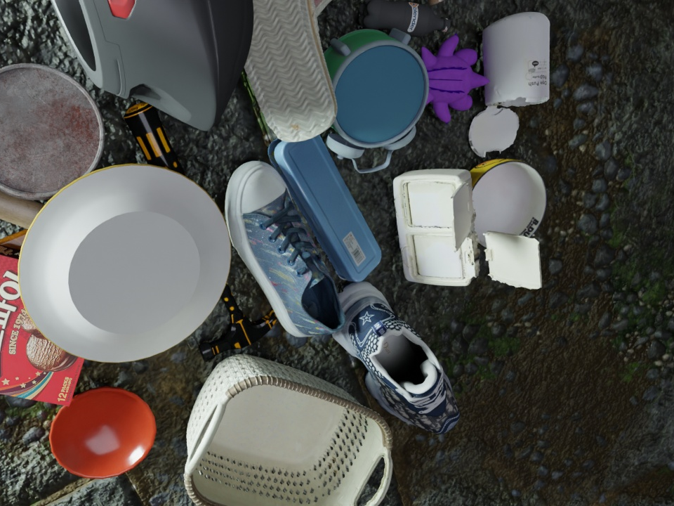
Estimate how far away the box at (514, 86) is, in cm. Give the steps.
Opposite edges: (522, 12), (502, 151)
Physical span across the view ≈ 17.3 cm
Span in the image = √((522 - 502)² + (151 - 12)²) = 140 px
Focal length ≈ 640 px
Distance = focal length × physical span / span in the image = 640 × 17.3 / 140 = 79.1 cm
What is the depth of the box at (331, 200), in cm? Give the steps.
Opposite edges: (276, 139), (361, 281)
Physical span across the view ≈ 20.3 cm
Span in the image = √((361 - 276)² + (281 - 139)²) = 165 px
Distance = focal length × physical span / span in the image = 640 × 20.3 / 165 = 78.7 cm
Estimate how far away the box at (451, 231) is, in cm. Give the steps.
Opposite edges: (398, 241), (538, 241)
Physical span across the view ≈ 16.5 cm
Span in the image = 538 - 398 = 140 px
Distance = focal length × physical span / span in the image = 640 × 16.5 / 140 = 75.4 cm
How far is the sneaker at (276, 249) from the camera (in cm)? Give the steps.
Opposite edges: (238, 166), (325, 335)
Physical span across the view ≈ 22.2 cm
Span in the image = √((325 - 238)² + (335 - 166)²) = 190 px
Distance = focal length × physical span / span in the image = 640 × 22.2 / 190 = 74.8 cm
